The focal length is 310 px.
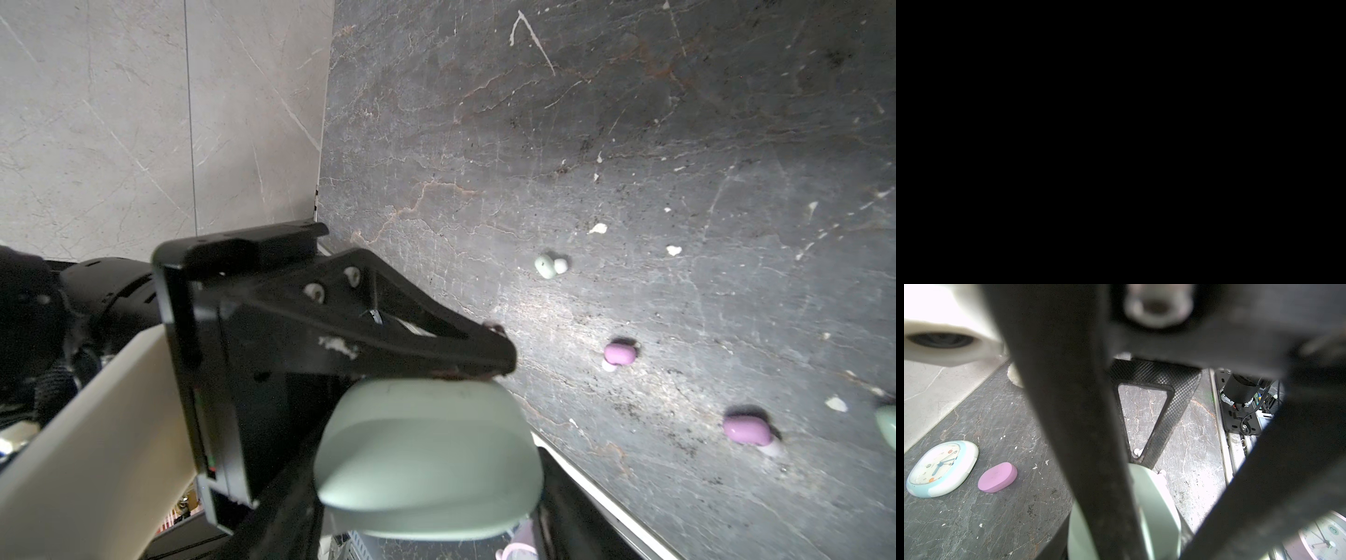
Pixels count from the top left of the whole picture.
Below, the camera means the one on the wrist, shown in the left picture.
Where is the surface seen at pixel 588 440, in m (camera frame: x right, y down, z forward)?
(0.142, 0.134, 0.281)

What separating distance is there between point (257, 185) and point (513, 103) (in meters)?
0.51

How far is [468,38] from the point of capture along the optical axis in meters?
0.32

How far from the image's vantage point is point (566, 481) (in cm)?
7.5

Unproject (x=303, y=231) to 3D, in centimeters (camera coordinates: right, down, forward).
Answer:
(-4.7, -1.7, 11.6)

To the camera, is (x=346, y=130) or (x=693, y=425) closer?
(x=693, y=425)

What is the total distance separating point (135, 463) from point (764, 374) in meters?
0.31

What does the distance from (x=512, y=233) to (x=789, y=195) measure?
0.18 m

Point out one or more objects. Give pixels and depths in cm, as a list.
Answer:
- mint-green charging case [426,461]: 7.6 cm

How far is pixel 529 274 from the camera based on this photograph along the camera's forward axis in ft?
1.00

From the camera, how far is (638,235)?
23.6 cm

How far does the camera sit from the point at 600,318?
26.2cm

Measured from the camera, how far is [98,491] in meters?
0.07

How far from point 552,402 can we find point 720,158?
220 millimetres

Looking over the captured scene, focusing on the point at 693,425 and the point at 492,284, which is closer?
the point at 693,425

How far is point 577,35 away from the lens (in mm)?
250

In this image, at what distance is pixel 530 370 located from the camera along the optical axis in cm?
31.4

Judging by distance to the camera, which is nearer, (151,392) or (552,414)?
(151,392)
